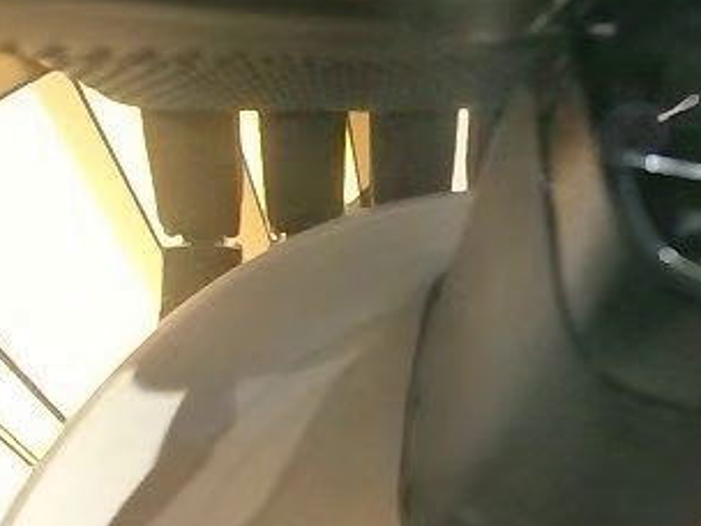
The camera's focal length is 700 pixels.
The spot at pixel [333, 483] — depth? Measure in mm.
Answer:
~102mm
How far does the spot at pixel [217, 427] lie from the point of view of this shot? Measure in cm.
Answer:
~9.4cm
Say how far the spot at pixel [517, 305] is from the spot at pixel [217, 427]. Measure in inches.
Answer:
~1.9in
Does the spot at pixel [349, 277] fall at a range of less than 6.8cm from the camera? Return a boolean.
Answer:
false
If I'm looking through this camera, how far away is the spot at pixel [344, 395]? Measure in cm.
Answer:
~9.9cm
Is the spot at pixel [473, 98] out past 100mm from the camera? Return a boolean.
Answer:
false
